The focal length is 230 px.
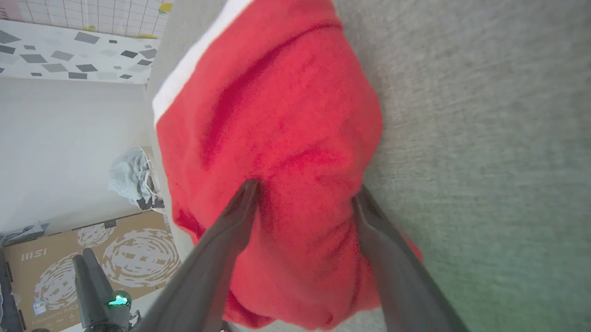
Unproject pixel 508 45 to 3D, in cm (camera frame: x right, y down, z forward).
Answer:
(5.9, -3.3, 6.0)

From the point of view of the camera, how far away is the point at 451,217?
7.8 centimetres

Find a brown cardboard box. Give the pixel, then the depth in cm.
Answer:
(134,249), 179.4 cm

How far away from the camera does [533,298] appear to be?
0.065 meters

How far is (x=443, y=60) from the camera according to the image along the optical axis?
0.237ft

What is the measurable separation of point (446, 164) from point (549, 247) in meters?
0.035

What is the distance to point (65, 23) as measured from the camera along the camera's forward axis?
782 millimetres

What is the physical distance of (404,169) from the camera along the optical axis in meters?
0.087

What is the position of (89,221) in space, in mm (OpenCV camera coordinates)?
(-1473, 399, 1586)

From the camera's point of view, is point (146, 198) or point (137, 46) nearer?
point (137, 46)

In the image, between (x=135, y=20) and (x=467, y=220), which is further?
(x=135, y=20)

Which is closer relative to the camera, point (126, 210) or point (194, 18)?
point (194, 18)

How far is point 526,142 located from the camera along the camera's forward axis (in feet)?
0.200

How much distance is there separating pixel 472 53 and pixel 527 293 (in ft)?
0.246

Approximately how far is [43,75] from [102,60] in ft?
0.952

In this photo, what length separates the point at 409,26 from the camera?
78 mm

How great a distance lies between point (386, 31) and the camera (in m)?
0.084

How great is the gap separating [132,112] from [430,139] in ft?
5.584
